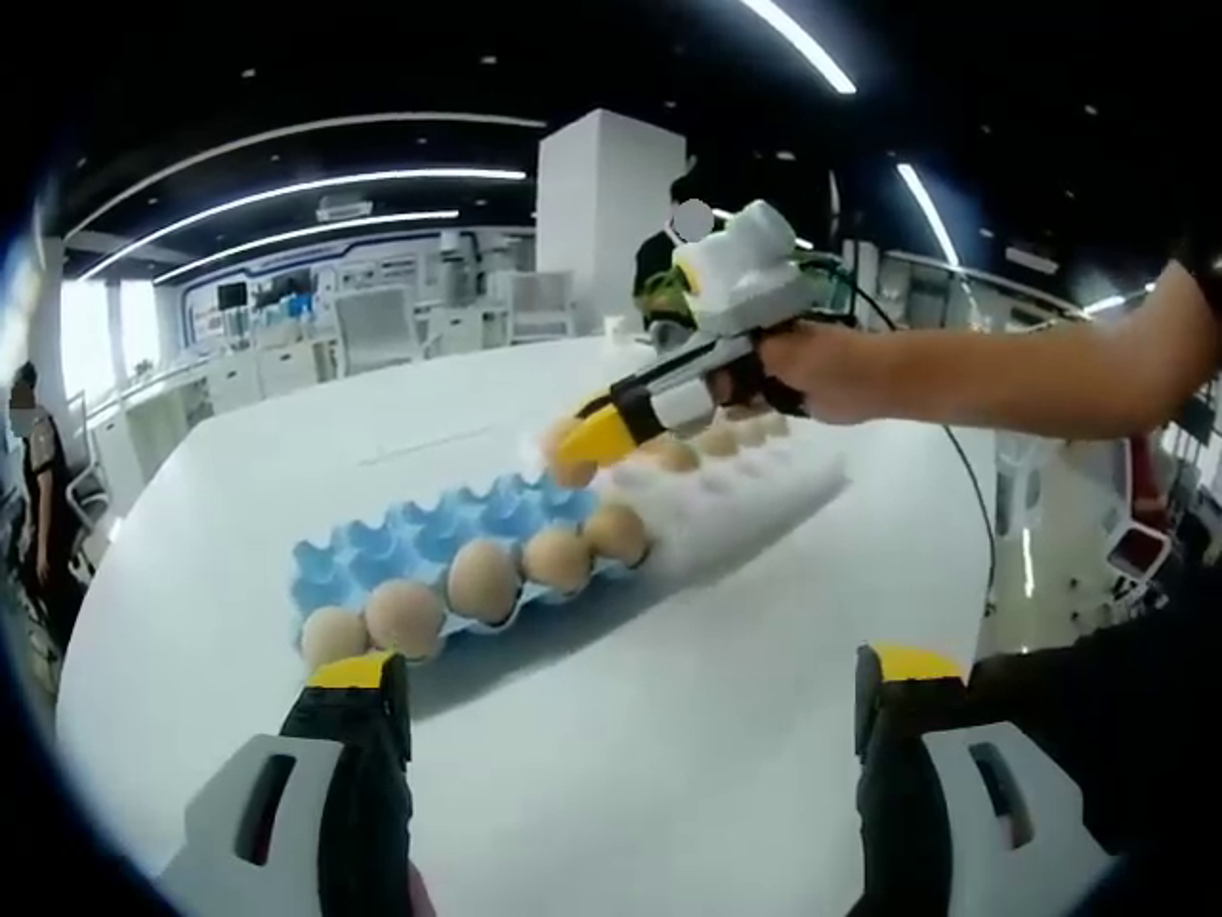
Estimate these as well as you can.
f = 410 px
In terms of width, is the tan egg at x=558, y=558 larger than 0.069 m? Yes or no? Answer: No
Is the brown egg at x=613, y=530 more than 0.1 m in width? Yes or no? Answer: No
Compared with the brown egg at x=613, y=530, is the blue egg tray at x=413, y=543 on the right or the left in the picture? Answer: Left
